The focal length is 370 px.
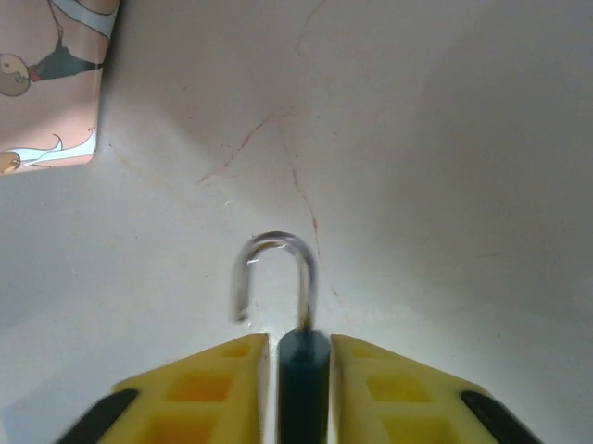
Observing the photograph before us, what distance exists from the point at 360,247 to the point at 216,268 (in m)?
0.06

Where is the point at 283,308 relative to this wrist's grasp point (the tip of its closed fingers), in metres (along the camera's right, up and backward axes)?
(-0.005, 0.003, -0.033)

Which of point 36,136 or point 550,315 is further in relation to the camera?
point 36,136

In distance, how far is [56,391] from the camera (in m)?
0.22

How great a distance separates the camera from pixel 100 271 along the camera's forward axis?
168 millimetres

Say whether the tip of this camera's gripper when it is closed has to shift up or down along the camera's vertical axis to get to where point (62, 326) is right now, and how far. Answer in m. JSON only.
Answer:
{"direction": "down", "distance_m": 0.024}

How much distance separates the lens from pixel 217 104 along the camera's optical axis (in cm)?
11.6

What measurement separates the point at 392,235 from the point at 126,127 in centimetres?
10.5

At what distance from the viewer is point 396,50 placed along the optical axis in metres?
0.09

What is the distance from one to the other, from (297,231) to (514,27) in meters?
0.07

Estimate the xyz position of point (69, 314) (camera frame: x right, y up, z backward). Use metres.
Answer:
(-0.118, -0.049, -0.190)

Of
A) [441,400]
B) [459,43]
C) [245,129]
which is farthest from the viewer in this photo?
[245,129]

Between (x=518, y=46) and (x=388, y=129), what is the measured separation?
0.107ft

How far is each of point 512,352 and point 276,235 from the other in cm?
7.5

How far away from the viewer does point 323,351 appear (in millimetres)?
78

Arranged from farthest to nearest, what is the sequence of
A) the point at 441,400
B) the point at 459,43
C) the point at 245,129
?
1. the point at 245,129
2. the point at 459,43
3. the point at 441,400

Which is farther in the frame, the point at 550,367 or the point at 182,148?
the point at 182,148

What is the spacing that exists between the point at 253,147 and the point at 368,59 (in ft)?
0.14

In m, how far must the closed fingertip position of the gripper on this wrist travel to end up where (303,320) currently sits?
0.03

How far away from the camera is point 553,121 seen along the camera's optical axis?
0.08 m

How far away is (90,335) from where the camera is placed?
186 millimetres

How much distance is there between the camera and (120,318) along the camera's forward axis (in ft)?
0.56

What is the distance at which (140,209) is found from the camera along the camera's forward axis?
0.14 metres

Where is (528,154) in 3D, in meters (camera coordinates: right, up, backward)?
(0.054, 0.016, -0.083)

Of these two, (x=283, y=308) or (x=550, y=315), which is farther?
(x=283, y=308)

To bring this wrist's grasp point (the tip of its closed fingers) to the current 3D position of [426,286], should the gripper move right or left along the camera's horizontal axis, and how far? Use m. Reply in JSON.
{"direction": "right", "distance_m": 0.036}

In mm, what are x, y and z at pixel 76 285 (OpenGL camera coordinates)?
(-109, -32, -180)
